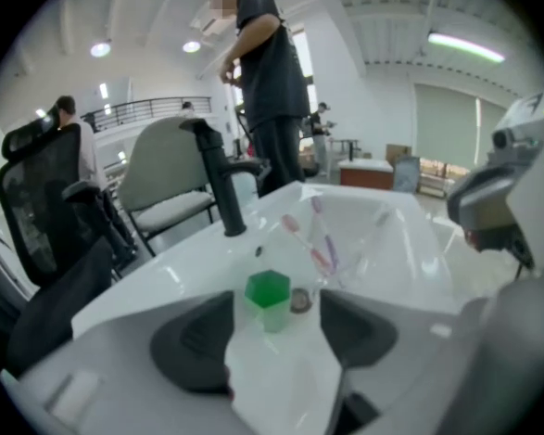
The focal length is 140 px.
1. Can you tell how far pixel (310, 308) is from the camera, in inches?
8.9 inches
2. At which pixel can you see the faucet, and how far away, in inches?
(214, 180), 8.2 inches
3. what is distance of pixel (367, 233) to the camera
Measure in inches.
13.0 inches
